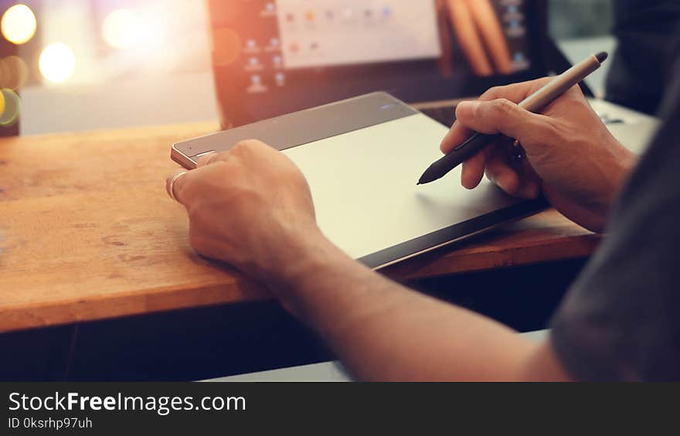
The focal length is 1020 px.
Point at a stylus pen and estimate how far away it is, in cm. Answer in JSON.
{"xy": [526, 104], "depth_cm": 65.2}
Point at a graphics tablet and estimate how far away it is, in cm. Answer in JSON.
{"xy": [372, 176], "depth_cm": 63.4}
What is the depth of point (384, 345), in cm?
49.9
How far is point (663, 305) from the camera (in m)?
0.427
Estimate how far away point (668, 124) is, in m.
0.428
